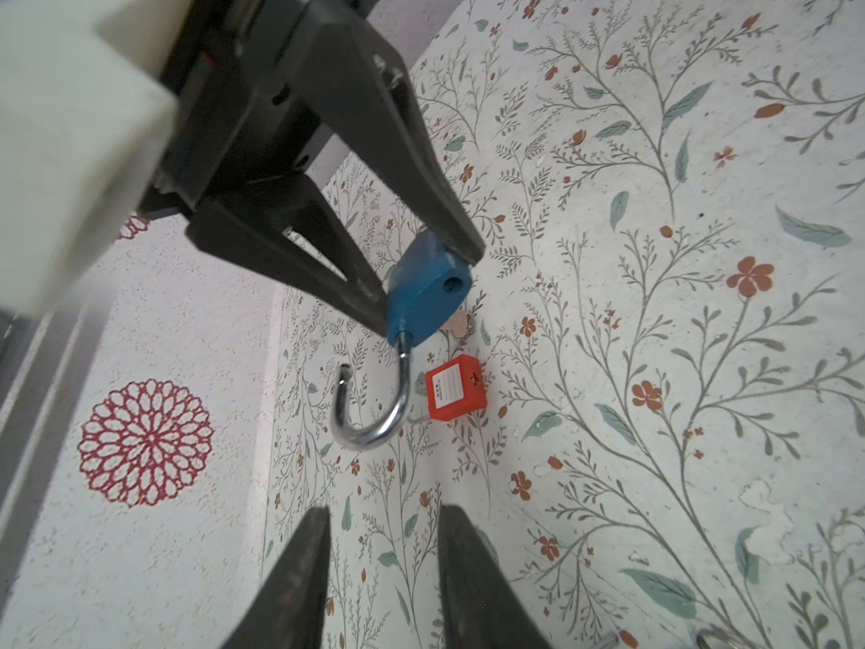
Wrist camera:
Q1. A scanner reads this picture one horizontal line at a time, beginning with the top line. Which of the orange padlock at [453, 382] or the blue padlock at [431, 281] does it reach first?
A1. The blue padlock.

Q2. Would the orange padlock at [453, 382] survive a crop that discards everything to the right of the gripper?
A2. No.

